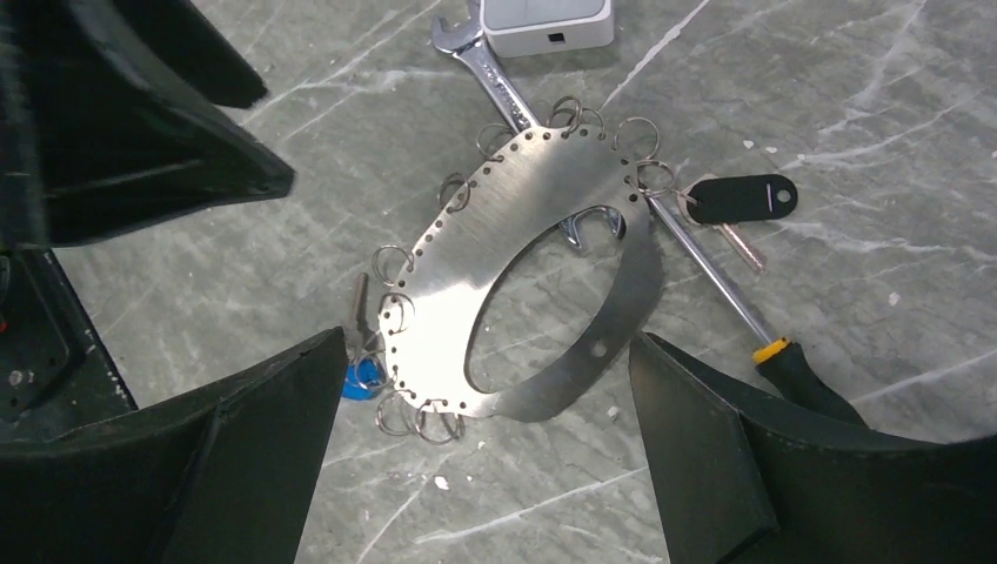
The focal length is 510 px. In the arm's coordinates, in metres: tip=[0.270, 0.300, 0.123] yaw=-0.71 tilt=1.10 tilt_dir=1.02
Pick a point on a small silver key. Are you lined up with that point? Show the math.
Small silver key: pixel (749, 253)
Spot straight below the gripper: (562, 361)
Error right in the image ≈ 0.090 m
Error up in the image ≈ 0.048 m
Image right, in the arm's axes = (cos(yaw), sin(yaw)) = (cos(-0.71), sin(-0.71)) = (0.758, -0.652)
Image up, in the arm's axes = (-sin(yaw), cos(yaw)) = (0.652, 0.758)
Move = error right × image right + error up × image up = 0.090 × (0.758, -0.652) + 0.048 × (0.652, 0.758) = (0.100, -0.022) m
New position = tip + move = (0.270, 0.300) + (0.100, -0.022) = (0.370, 0.278) m
Distance to move = √(0.100² + (-0.022)²) = 0.102 m
Lined up (within 0.02 m)? 0.102 ≥ 0.02, so no
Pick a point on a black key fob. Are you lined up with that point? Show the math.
Black key fob: pixel (745, 199)
Spot straight below the gripper: (562, 361)
Error right in the image ≈ 0.091 m
Error up in the image ≈ 0.074 m
Image right, in the arm's axes = (cos(yaw), sin(yaw)) = (cos(-0.71), sin(-0.71)) = (0.758, -0.652)
Image up, in the arm's axes = (-sin(yaw), cos(yaw)) = (0.652, 0.758)
Move = error right × image right + error up × image up = 0.091 × (0.758, -0.652) + 0.074 × (0.652, 0.758) = (0.117, -0.003) m
New position = tip + move = (0.270, 0.300) + (0.117, -0.003) = (0.387, 0.297) m
Distance to move = √(0.117² + (-0.003)²) = 0.117 m
Lined up (within 0.02 m)? 0.117 ≥ 0.02, so no
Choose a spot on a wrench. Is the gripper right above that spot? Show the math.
Wrench: pixel (459, 40)
Spot straight below the gripper: (562, 361)
Error right in the image ≈ -0.054 m
Error up in the image ≈ 0.183 m
Image right, in the arm's axes = (cos(yaw), sin(yaw)) = (cos(-0.71), sin(-0.71)) = (0.758, -0.652)
Image up, in the arm's axes = (-sin(yaw), cos(yaw)) = (0.652, 0.758)
Move = error right × image right + error up × image up = -0.054 × (0.758, -0.652) + 0.183 × (0.652, 0.758) = (0.078, 0.174) m
New position = tip + move = (0.270, 0.300) + (0.078, 0.174) = (0.348, 0.474) m
Distance to move = √(0.078² + 0.174²) = 0.191 m
Lined up (within 0.02 m)? 0.191 ≥ 0.02, so no
